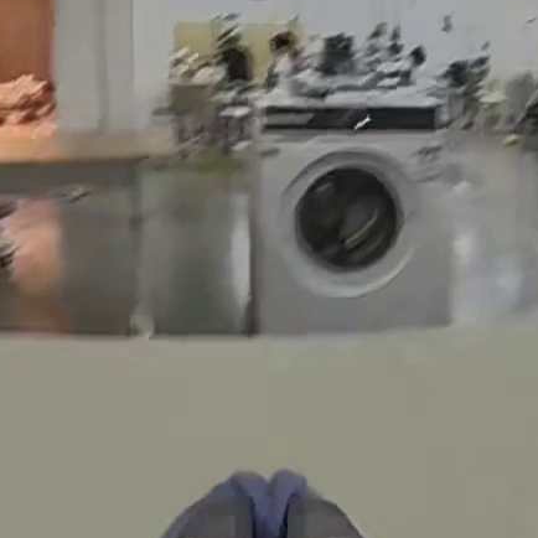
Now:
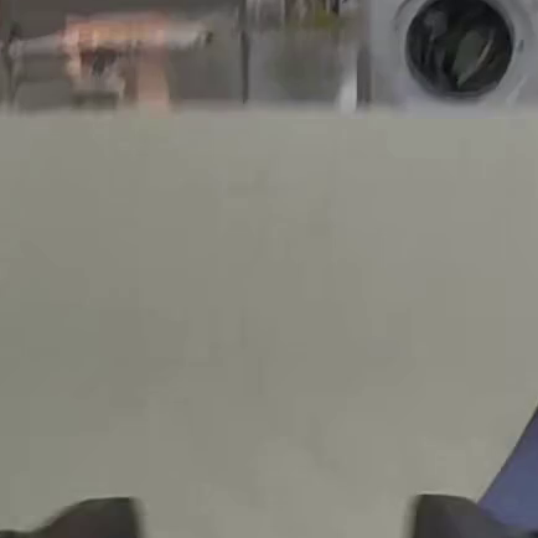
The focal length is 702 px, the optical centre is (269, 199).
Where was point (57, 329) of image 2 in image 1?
out of view
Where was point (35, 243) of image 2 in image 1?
out of view
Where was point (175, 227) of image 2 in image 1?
[84, 508]
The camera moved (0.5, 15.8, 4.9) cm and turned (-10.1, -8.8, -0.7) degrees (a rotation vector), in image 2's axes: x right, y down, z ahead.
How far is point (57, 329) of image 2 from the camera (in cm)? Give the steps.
Match in image 1: out of view, so can't triangulate
Estimated depth ≈ 48.6 cm
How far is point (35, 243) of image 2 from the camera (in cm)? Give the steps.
Match in image 1: out of view, so can't triangulate
Estimated depth ≈ 61.5 cm
